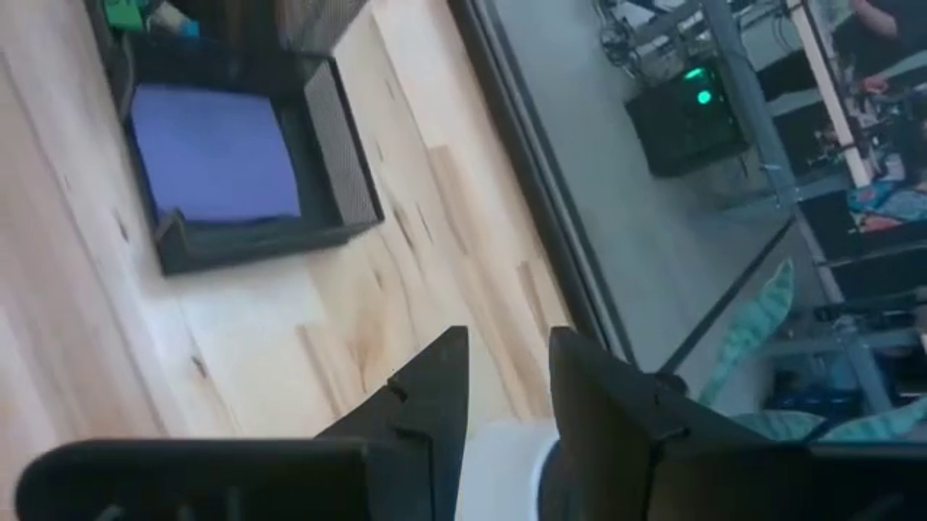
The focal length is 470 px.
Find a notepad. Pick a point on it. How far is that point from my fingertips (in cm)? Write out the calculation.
Where the fingertips would meet: at (510, 344), depth ≈ 10.9 cm
Notepad: at (220, 172), depth ≈ 25.4 cm
Forward = object depth − fingertip depth = 25.4 − 10.9 = 14.5 cm
Right of the fingertips ≈ -14.3 cm
Down from the fingertips ≈ -6.8 cm
Total distance = √(forward² + right² + down²) = √(14.5² + (-14.3)² + (-6.8)²) = 21.5 cm
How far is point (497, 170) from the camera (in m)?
0.425
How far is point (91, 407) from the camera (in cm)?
20.4
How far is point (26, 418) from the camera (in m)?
0.190
